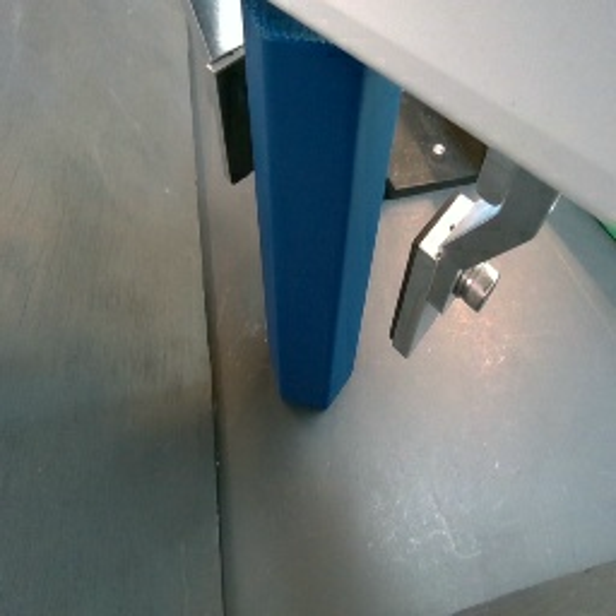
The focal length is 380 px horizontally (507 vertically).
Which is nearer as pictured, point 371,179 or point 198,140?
point 371,179

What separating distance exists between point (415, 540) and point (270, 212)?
13.6 cm

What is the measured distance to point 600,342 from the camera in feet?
0.76

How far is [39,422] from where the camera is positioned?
13.7 centimetres

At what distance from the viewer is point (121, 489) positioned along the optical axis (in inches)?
5.79

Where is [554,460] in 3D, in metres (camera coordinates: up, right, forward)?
(-0.061, 0.134, 0.197)

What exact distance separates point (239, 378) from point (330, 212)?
118 mm

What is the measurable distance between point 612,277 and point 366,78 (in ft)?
0.84

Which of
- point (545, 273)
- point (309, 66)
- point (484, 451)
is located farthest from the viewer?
point (545, 273)

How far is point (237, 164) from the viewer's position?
164 mm

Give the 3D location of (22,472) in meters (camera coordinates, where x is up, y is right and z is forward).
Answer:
(-0.042, -0.095, 0.126)

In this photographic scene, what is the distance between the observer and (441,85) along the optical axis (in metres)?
0.07

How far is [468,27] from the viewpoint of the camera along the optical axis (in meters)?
0.06

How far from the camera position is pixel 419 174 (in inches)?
11.65

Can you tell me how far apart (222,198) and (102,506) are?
19.4 cm

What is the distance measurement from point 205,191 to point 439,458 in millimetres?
219

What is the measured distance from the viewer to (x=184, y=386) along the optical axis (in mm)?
190

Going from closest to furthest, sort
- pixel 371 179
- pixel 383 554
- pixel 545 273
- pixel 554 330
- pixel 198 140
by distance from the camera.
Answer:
1. pixel 371 179
2. pixel 383 554
3. pixel 554 330
4. pixel 545 273
5. pixel 198 140

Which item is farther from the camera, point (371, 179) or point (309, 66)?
point (371, 179)

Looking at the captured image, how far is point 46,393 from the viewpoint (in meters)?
0.14

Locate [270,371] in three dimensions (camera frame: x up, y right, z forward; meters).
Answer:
(-0.028, -0.018, 0.221)

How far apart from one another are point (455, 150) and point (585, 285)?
12.3 cm

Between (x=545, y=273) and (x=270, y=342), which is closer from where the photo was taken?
(x=270, y=342)
